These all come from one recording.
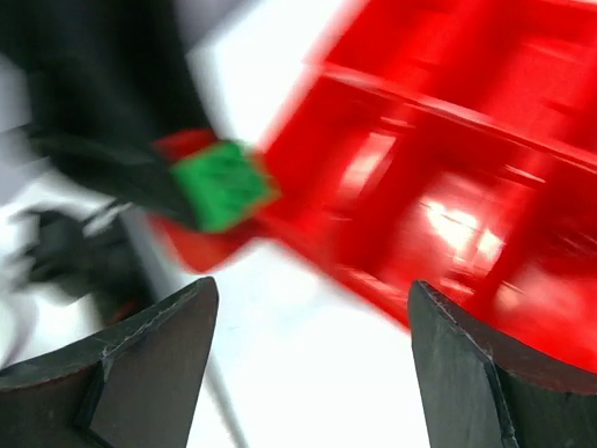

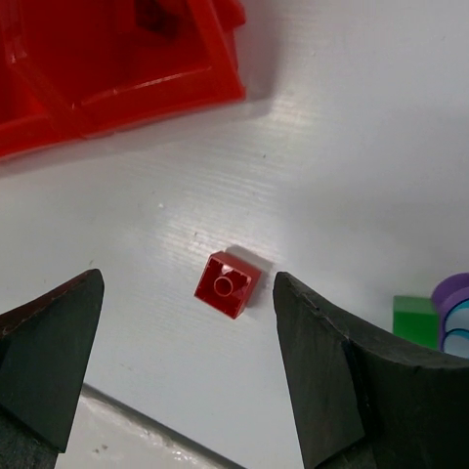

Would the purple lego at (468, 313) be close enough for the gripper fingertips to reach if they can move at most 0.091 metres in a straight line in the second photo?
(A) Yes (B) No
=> (B) No
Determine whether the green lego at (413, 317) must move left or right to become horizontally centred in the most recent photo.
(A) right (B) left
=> (B) left
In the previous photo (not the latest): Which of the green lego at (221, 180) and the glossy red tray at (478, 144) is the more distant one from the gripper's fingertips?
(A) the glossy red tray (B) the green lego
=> (A) the glossy red tray
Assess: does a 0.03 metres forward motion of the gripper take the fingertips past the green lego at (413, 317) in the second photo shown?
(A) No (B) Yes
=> (B) Yes
